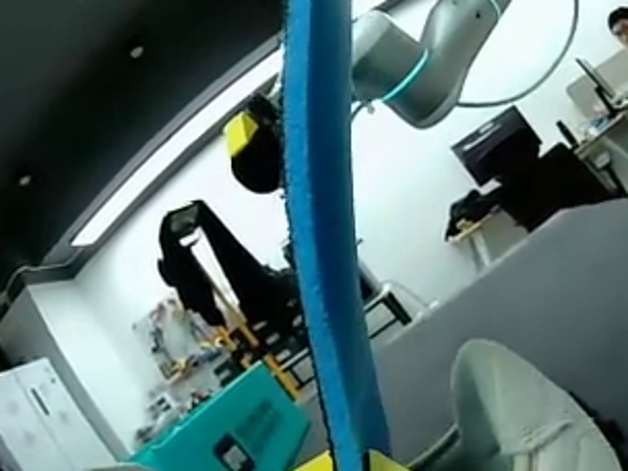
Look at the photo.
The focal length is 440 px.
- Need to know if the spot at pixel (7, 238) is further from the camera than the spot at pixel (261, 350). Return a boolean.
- True
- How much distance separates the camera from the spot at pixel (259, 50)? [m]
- 2.96 metres
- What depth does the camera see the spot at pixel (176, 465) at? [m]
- 0.38 metres
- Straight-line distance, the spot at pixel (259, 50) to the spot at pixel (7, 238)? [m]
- 2.78 metres
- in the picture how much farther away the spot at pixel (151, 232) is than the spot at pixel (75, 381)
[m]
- 0.57 metres
